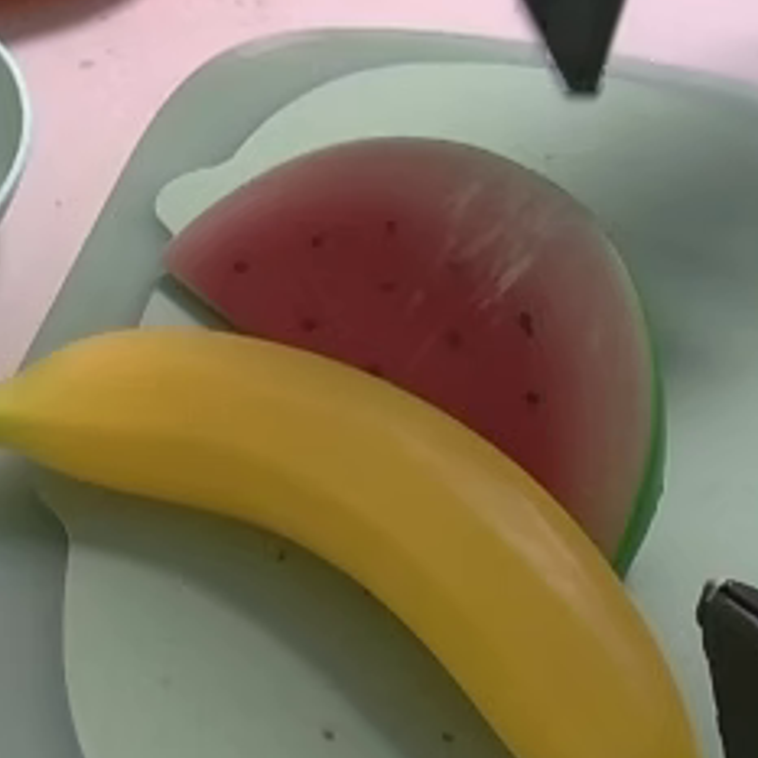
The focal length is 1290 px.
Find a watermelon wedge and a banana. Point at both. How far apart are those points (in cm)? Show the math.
Watermelon wedge: pixel (411, 258), depth ≈ 28.5 cm
Banana: pixel (258, 434), depth ≈ 24.7 cm
Difference in the image plane ≈ 5.5 cm
Depth difference = 28.5 − 24.7 = 3.8 cm
Straight-line distance = √(difference in the image plane² + depth difference²) = √(5.5² + 3.8²) = 6.7 cm
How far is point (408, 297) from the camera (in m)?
0.28
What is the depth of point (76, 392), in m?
0.25
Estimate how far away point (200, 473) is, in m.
0.25
